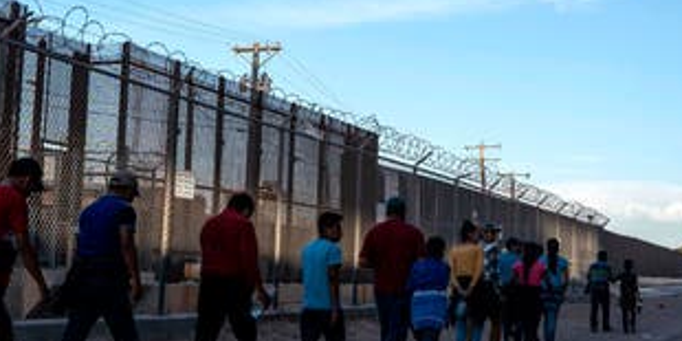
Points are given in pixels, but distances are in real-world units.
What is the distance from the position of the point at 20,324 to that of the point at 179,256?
12.5 ft

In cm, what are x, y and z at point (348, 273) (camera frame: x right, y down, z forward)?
(14, 190, 1999)

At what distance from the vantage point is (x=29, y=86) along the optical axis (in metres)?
11.9

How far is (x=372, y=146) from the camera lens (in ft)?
67.3

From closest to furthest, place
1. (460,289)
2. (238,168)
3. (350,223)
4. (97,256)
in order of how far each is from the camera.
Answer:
1. (97,256)
2. (460,289)
3. (238,168)
4. (350,223)

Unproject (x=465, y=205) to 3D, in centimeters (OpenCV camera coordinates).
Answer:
(298, 84, 2602)

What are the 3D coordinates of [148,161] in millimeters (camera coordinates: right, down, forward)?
(-2398, -112, 13404)

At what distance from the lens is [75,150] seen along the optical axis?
1236cm

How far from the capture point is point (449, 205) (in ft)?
81.9

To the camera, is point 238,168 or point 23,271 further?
point 238,168

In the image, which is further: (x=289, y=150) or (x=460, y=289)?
(x=289, y=150)

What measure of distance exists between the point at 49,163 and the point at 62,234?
2.66ft

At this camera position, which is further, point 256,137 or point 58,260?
point 256,137

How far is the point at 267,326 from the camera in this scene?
15.2m

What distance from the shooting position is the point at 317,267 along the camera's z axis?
8.83m

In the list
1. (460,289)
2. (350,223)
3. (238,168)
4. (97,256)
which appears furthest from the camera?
(350,223)

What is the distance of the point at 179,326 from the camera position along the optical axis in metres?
12.8

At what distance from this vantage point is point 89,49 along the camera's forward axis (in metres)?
14.1

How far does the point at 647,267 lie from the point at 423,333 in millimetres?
64005

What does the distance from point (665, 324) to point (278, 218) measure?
403 inches

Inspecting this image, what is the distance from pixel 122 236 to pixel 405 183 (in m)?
15.2

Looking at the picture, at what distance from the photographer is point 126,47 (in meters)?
13.2

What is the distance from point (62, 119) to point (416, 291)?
486 centimetres
